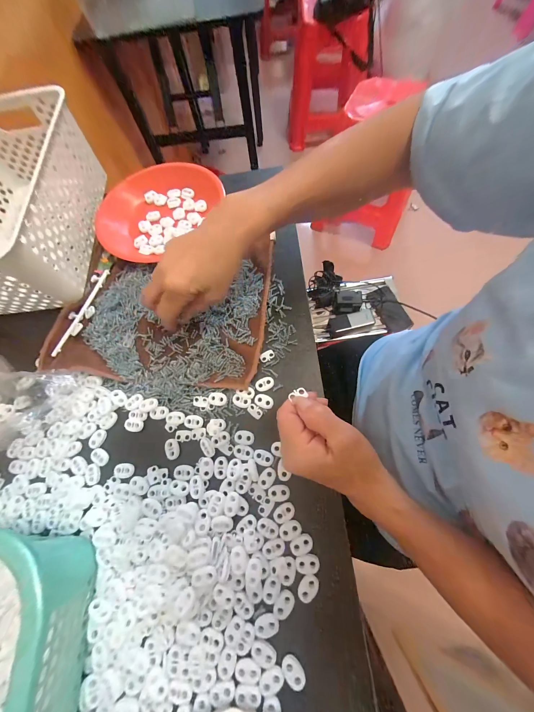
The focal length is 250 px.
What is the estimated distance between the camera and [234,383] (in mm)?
292

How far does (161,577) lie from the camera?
23.1 cm

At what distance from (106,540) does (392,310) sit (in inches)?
32.20

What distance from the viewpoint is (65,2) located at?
0.585 meters

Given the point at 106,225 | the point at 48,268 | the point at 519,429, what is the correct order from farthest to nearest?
1. the point at 106,225
2. the point at 48,268
3. the point at 519,429

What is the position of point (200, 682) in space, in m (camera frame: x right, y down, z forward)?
(-0.058, 0.282, 0.211)

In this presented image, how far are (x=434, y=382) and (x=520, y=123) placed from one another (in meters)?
0.208

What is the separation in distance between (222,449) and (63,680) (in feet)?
0.687

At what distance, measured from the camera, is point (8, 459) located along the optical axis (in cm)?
29.4

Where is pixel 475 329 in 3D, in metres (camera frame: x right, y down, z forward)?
(0.177, -0.023, 0.208)

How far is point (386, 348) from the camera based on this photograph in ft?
1.367

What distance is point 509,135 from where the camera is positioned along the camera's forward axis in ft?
0.580

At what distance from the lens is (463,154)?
0.661ft

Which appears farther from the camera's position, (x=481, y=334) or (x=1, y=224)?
(x=1, y=224)

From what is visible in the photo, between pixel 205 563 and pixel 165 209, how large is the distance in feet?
1.555

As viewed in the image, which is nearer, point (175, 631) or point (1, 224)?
point (175, 631)

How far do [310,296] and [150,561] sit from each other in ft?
2.392

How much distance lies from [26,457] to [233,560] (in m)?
0.270

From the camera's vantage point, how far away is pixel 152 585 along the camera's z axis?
22.9cm

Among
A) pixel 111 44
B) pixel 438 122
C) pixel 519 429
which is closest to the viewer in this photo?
pixel 519 429

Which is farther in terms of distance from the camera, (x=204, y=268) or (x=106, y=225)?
(x=106, y=225)

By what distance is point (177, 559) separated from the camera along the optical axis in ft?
0.766

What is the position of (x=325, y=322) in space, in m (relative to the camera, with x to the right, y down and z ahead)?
(0.191, -0.111, 0.806)
